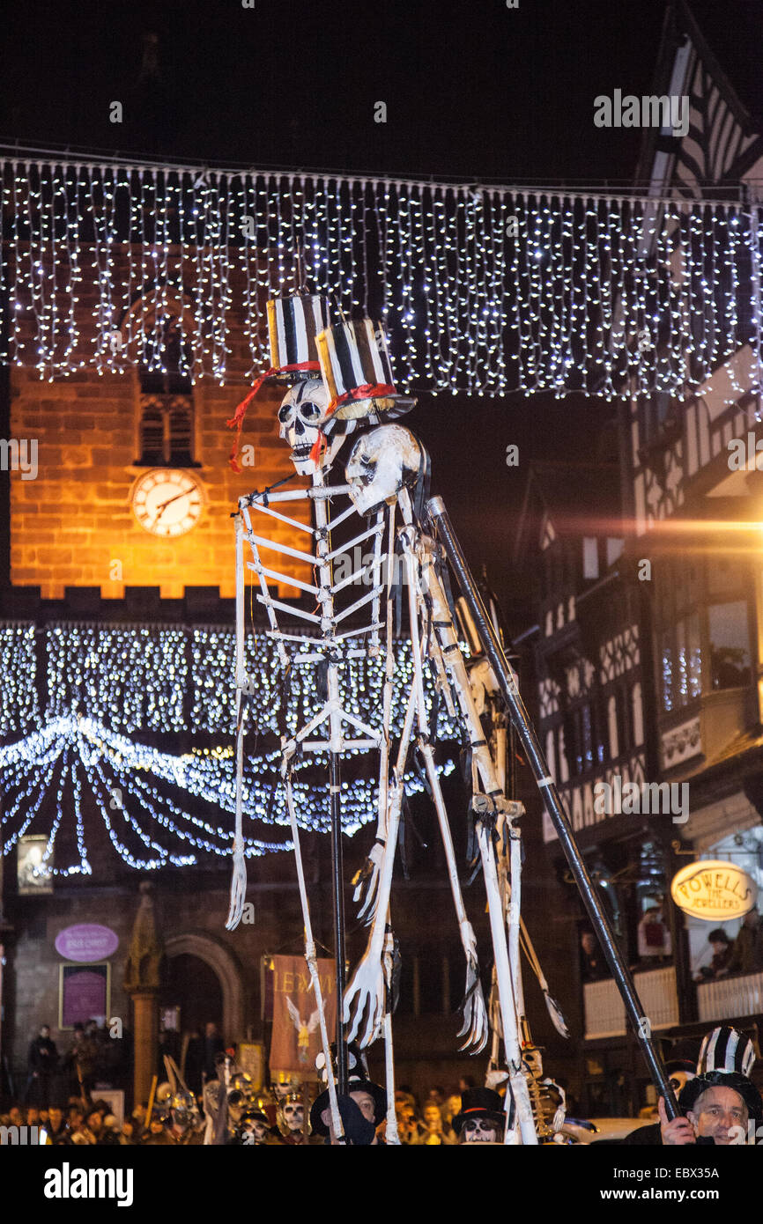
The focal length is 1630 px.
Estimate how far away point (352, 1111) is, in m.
6.496
